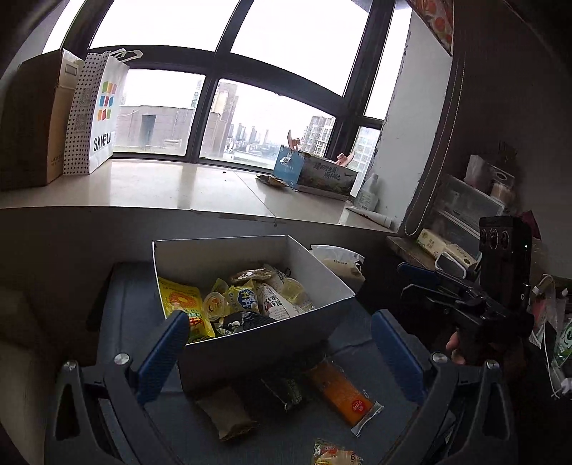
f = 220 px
Q: What is the Euclidean distance between point <432, 213> and point <361, 360>?
(a) 80.1 cm (b) 19.4 cm (c) 50.0 cm (d) 31.2 cm
A: a
Q: camera to point <432, 213> distance pls
(a) 83.3 cm (b) 50.6 cm
A: a
Q: hey which is further back, point <173, 103> or point <361, 360>
(a) point <361, 360> (b) point <173, 103>
A: b
Q: From where the camera sits, does point <310, 144> lie nearer than point <200, 392>?
(a) Yes (b) No
A: b
Q: In this image, is point <169, 280> over 83 cm away from the camera?
(a) No (b) Yes
A: a
